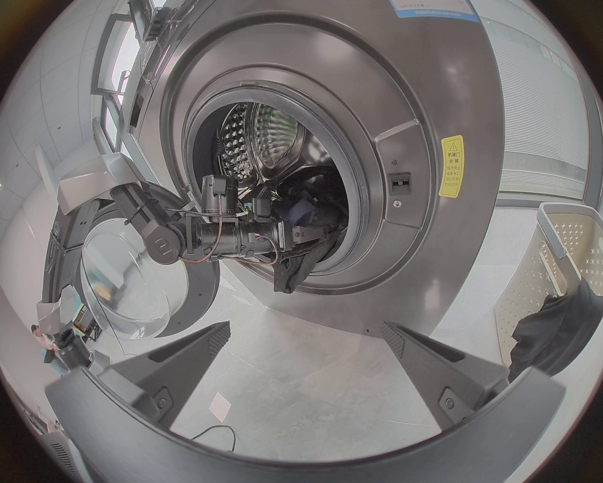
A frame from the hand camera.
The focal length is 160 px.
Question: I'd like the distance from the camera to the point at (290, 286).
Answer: 11.4 inches or so.

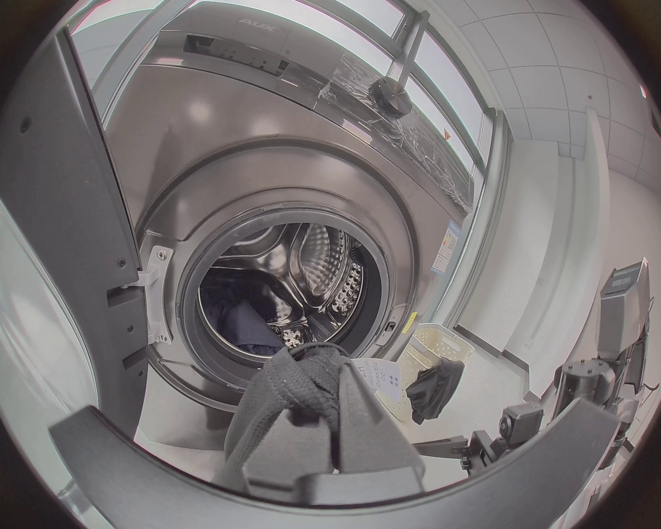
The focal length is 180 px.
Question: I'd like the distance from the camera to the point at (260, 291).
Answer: 20.3 inches or so.

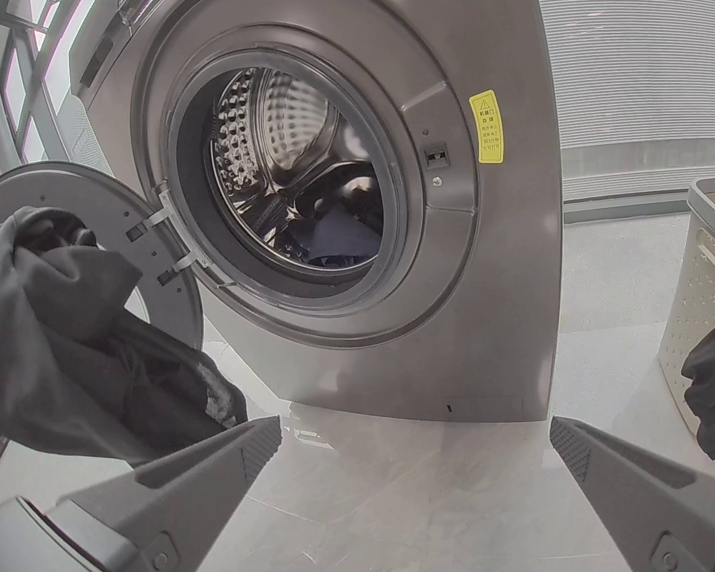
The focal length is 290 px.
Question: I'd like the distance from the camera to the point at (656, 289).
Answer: 17.8 inches or so.

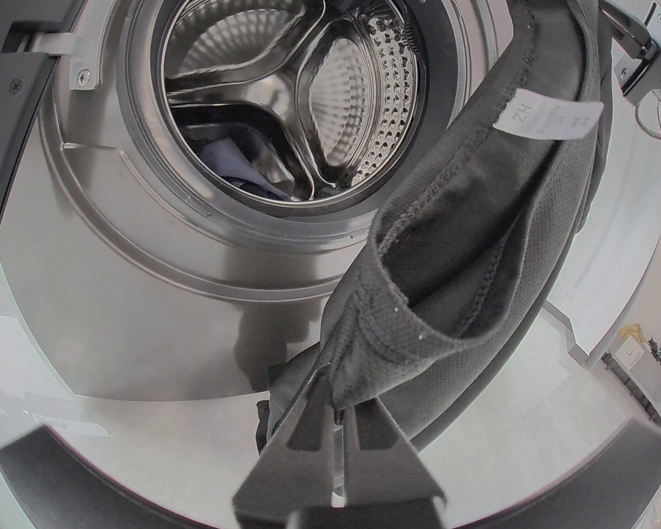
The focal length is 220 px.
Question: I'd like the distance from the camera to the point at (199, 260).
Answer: 6.9 inches or so.

